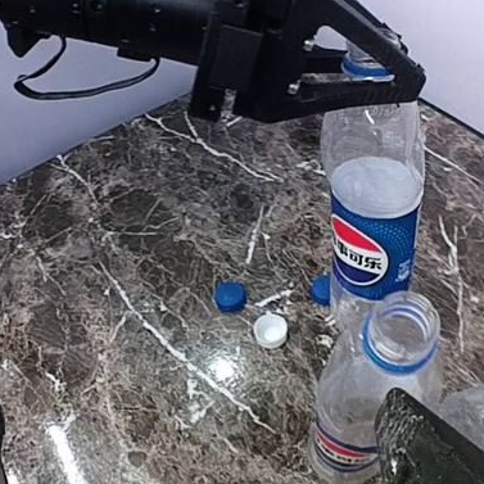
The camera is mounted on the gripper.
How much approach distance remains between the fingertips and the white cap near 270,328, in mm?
240 mm
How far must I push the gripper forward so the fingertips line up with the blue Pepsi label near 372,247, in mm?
142 mm
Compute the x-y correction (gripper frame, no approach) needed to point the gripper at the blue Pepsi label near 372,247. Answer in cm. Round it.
right 11 cm, down 4 cm
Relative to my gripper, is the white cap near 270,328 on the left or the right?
right
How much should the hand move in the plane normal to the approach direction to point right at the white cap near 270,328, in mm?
right 74 mm, down 190 mm
